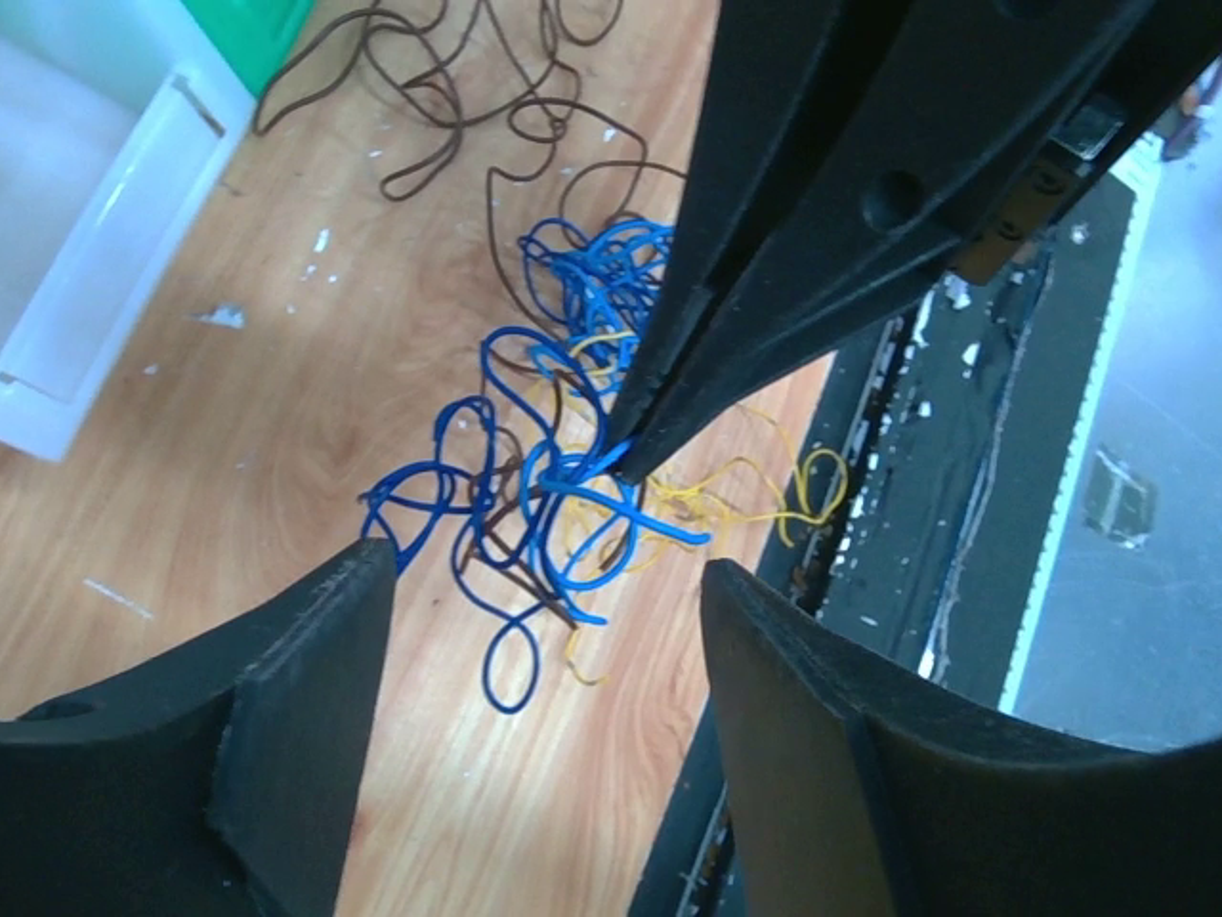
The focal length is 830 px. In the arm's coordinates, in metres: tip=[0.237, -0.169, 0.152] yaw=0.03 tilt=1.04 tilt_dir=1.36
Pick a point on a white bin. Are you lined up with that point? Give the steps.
White bin: pixel (81, 90)
Where the gripper would land if lowered vertically: (391, 566)
Error right in the picture ≈ -0.104 m
Error up in the picture ≈ 0.142 m
Picture right, in the arm's axes = (cos(yaw), sin(yaw)) = (cos(0.03), sin(0.03)) = (1.000, 0.030)
Picture up, in the arm's axes = (-sin(yaw), cos(yaw)) = (-0.030, 1.000)
Move = error right × picture right + error up × picture up = -0.104 × (1.000, 0.030) + 0.142 × (-0.030, 1.000) = (-0.108, 0.139) m
Goal = tip + move = (0.237, -0.169) + (-0.108, 0.139) = (0.129, -0.030) m
Length of the move = √((-0.108)² + 0.139²) = 0.176 m
Lined up (within 0.02 m)? 0.176 ≥ 0.02, so no
